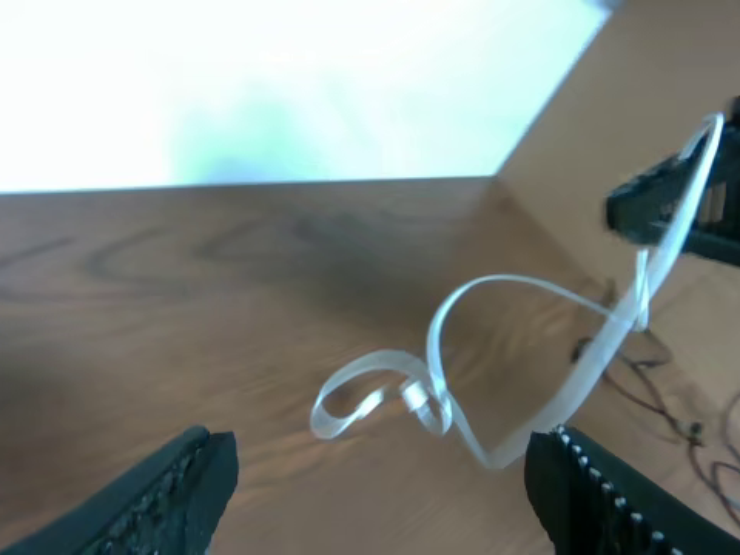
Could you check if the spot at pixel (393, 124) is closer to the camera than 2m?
Yes
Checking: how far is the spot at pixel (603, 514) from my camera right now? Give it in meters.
About 0.074m
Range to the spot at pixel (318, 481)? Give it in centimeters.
About 40.9cm
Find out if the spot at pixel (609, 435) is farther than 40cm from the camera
Yes
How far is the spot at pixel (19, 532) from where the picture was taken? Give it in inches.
About 11.9in
